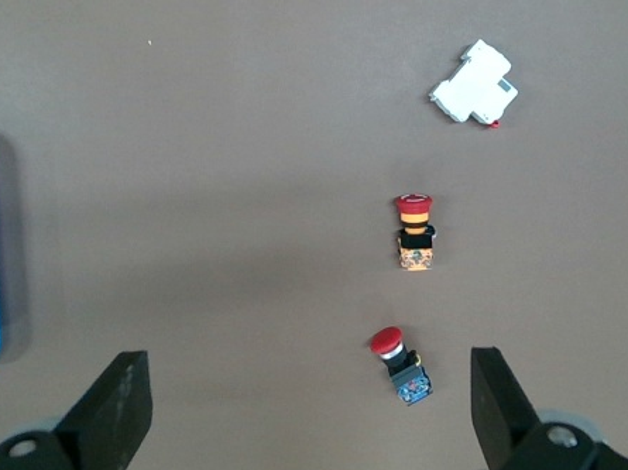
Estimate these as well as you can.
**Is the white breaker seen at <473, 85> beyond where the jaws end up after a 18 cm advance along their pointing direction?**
yep

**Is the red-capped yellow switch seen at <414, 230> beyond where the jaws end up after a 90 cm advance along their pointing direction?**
nope

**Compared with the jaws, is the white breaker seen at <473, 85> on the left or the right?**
right

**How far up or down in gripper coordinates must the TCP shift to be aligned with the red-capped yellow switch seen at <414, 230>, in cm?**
6.2 cm down

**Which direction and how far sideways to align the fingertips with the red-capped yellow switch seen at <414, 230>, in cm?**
8.6 cm right

